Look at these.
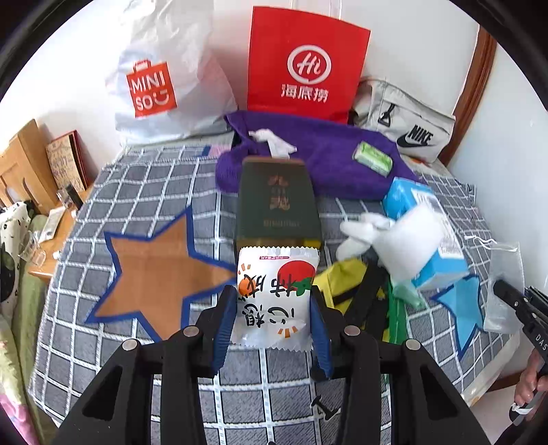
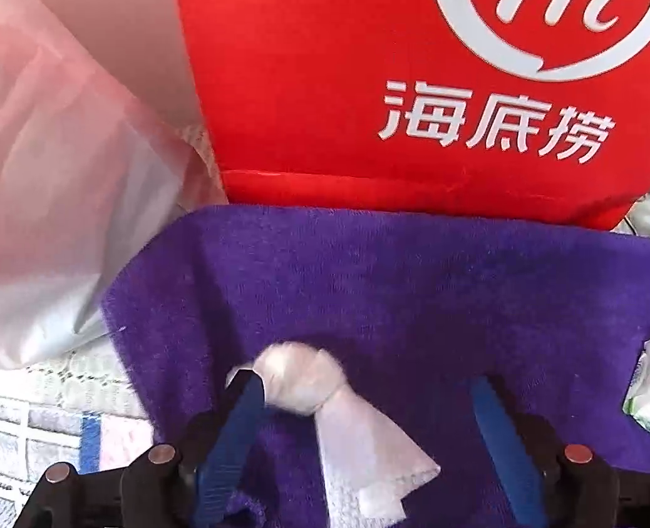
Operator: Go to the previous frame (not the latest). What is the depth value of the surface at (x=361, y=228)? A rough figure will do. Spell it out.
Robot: two hundred twenty-four millimetres
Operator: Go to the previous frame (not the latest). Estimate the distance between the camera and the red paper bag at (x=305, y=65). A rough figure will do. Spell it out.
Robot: two hundred ninety-six millimetres
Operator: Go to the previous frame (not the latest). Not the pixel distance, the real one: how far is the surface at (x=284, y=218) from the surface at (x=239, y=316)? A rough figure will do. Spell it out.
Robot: one hundred millimetres
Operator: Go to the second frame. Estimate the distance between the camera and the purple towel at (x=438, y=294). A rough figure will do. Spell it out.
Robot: one hundred seventy-three millimetres
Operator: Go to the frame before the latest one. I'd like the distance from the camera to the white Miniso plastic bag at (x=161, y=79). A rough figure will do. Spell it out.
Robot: two hundred twenty-one millimetres
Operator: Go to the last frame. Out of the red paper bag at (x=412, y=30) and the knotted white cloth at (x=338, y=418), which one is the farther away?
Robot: the knotted white cloth
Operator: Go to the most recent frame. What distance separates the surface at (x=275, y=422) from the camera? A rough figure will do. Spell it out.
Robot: one hundred fifty millimetres
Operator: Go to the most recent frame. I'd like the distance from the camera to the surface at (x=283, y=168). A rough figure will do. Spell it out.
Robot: one hundred fifty-six millimetres
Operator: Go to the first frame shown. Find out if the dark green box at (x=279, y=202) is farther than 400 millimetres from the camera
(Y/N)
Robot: N
